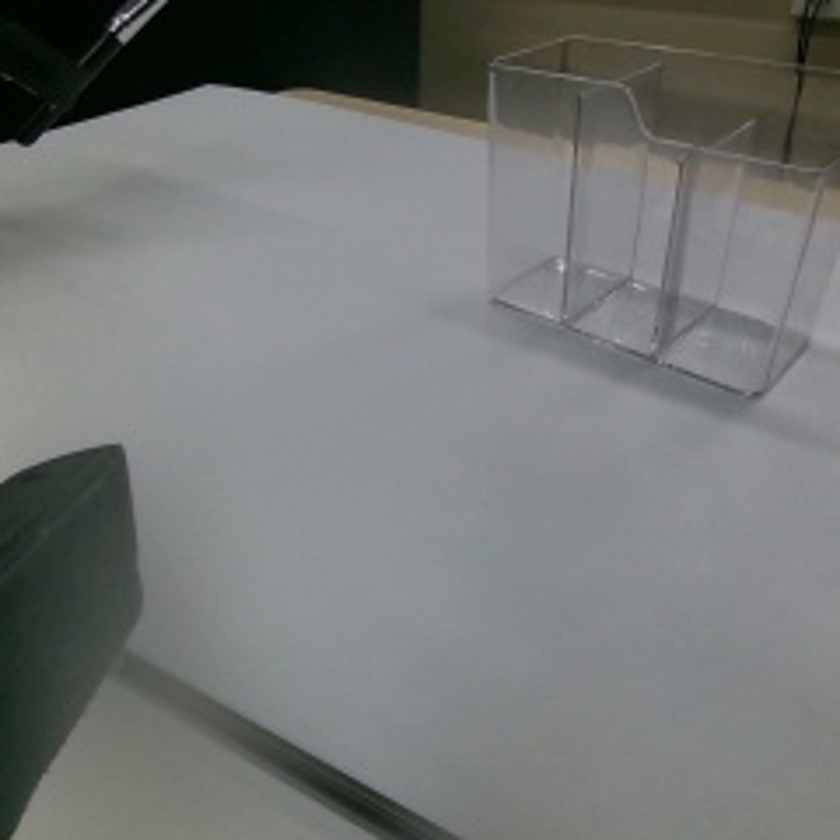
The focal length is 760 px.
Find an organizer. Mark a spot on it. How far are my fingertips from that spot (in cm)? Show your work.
Where the fingertips would meet: pixel (496, 463), depth ≈ 11.2 cm
Organizer: pixel (677, 155), depth ≈ 25.0 cm
Ahead = object depth - fingertip depth = 25.0 - 11.2 = 13.8 cm
Right of the fingertips ≈ 7.1 cm
Down from the fingertips ≈ -9.3 cm
Total distance = √(ahead² + right² + down²) = √(13.8² + 7.1² + (-9.3)²) = 18.1 cm
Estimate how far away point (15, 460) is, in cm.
26.2
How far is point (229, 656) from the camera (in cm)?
19.6
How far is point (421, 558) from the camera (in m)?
0.22
